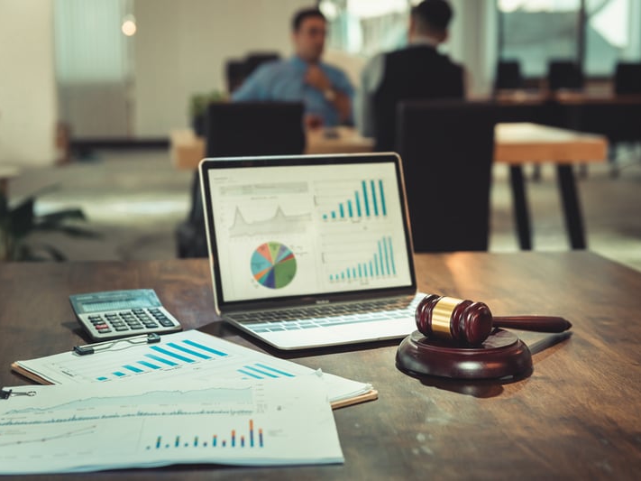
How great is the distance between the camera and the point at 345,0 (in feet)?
39.6

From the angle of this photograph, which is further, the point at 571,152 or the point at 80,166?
the point at 80,166

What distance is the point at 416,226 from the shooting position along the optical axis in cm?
302

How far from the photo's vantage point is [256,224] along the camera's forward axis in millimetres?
1180

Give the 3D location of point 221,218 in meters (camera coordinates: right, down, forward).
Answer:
(-0.13, -0.03, 1.17)

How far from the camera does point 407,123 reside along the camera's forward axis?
2.96m

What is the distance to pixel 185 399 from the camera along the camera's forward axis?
30.7 inches

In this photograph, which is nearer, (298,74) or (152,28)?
(298,74)

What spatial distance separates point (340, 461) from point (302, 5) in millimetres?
11326

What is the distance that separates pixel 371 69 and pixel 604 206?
3.81 meters

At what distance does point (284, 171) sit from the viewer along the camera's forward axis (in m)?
1.21

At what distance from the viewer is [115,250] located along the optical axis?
16.3 feet

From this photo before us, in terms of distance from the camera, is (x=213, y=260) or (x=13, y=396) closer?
(x=13, y=396)

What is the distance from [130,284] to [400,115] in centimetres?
180

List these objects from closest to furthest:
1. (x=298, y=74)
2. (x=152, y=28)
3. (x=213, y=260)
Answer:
1. (x=213, y=260)
2. (x=298, y=74)
3. (x=152, y=28)

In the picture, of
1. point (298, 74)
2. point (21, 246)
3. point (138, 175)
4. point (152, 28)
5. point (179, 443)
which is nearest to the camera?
point (179, 443)

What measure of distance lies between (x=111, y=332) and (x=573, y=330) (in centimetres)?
54

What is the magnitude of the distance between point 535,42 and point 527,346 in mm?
11846

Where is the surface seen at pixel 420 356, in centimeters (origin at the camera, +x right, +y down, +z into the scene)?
(10, 11, 89)

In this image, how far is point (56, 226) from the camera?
3443 millimetres

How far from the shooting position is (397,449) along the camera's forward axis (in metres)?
0.69

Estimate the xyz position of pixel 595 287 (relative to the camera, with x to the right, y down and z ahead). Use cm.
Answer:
(39, 7, 129)

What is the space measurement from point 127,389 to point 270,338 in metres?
0.23
